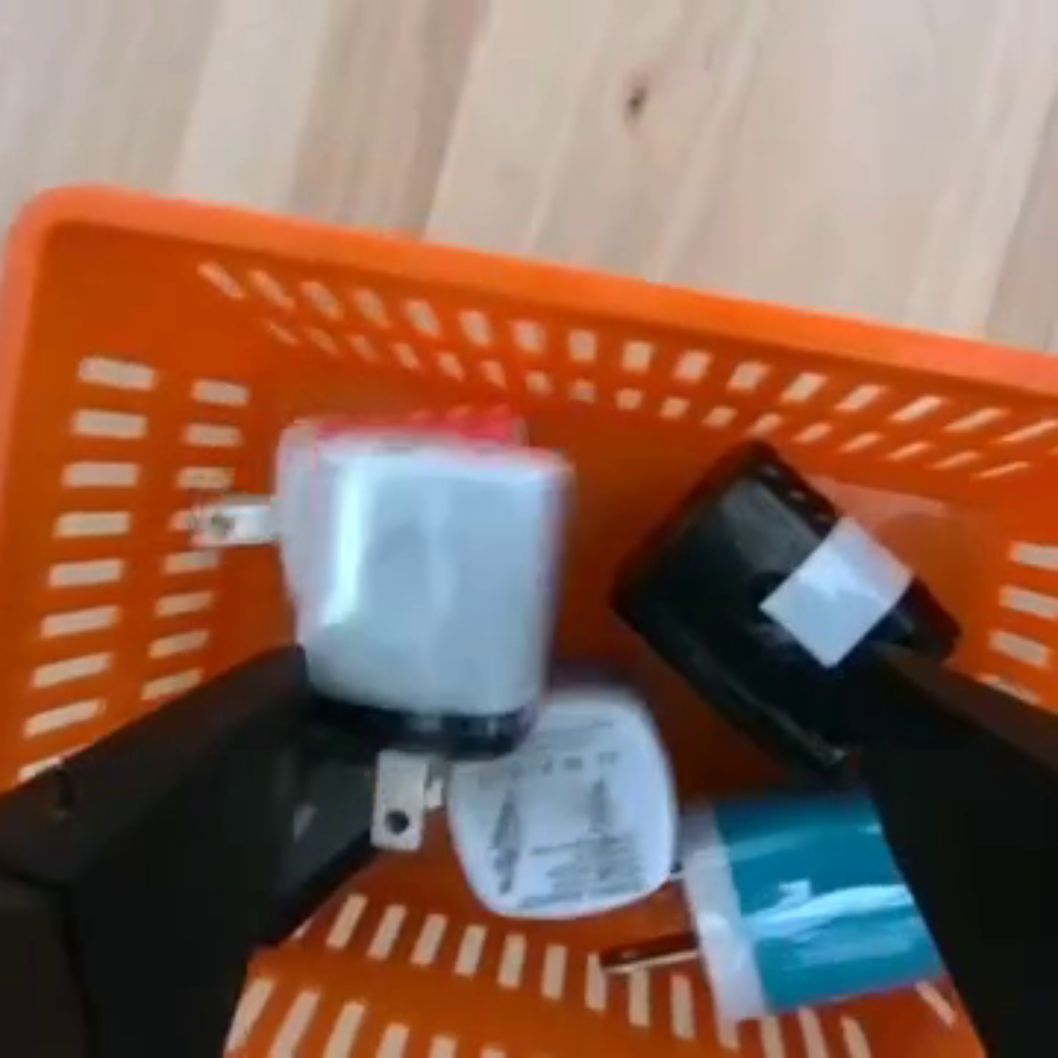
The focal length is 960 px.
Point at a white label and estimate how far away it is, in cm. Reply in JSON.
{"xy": [847, 592], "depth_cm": 12.2}
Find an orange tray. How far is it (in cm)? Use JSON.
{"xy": [80, 442], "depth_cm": 12.3}
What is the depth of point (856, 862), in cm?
13.0
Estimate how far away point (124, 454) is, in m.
0.131
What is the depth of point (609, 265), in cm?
15.5
